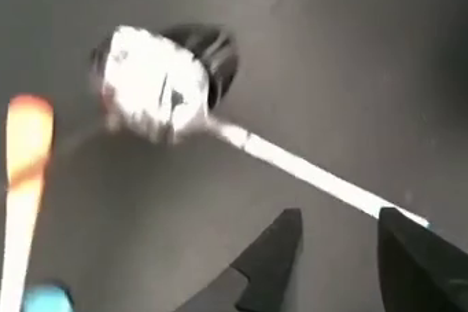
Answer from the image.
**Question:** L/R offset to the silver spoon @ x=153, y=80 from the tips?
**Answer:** It comes to 6.9cm left.

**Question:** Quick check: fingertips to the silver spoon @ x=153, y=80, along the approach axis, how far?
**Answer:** 9.0cm.

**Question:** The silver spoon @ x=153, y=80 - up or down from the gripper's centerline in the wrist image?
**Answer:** Nudge it up.

